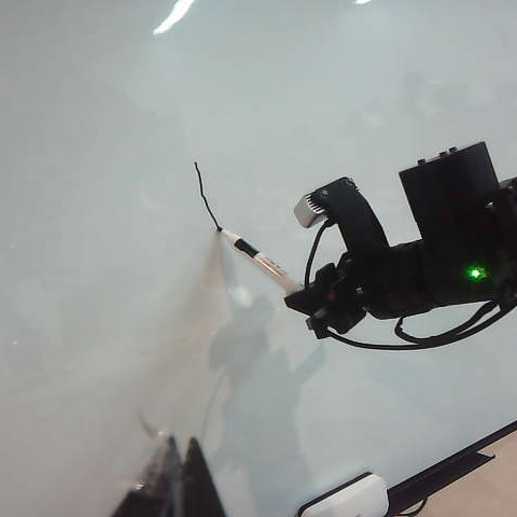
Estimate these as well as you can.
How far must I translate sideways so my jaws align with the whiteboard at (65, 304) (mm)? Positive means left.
157
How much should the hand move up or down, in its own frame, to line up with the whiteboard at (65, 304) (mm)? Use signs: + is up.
-199
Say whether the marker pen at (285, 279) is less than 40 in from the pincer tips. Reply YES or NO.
YES
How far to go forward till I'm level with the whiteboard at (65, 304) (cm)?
34.3
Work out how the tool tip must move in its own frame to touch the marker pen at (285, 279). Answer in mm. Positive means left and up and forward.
(-67, -186, 373)
